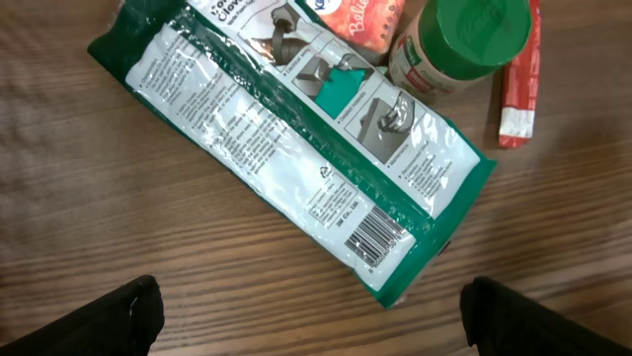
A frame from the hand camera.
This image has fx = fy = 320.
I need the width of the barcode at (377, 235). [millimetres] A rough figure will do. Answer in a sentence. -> It's about 36 mm across.
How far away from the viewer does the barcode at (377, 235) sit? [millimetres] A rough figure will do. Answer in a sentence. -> The camera is 231 mm from the barcode at (377, 235).
